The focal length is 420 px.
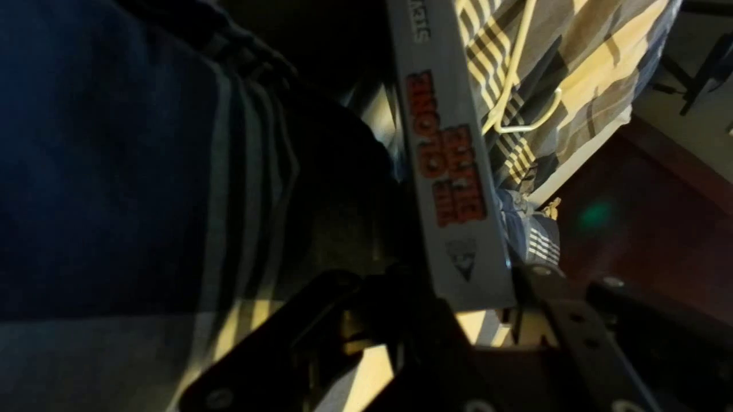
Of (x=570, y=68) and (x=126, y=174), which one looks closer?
(x=126, y=174)

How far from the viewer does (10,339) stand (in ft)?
0.237

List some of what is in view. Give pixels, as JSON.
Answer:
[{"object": "white hanger", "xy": [513, 63]}]

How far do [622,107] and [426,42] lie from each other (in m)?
0.701

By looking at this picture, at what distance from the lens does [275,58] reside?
0.144 m

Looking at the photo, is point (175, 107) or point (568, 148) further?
point (568, 148)

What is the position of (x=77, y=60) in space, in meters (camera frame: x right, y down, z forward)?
(-0.058, -0.029, 0.084)

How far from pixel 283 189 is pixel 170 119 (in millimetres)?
44

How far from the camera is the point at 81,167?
0.082 metres

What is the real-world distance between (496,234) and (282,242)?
6.9 cm

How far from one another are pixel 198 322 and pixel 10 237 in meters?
0.048

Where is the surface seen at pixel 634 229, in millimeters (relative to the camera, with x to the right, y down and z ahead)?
(675, 56, 1072)

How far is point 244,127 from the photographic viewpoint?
0.413 ft

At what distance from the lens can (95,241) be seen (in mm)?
84

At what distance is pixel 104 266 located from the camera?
0.086 meters

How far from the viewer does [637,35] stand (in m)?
0.500

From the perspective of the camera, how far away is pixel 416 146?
14.3 centimetres

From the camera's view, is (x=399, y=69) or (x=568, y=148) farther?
(x=568, y=148)
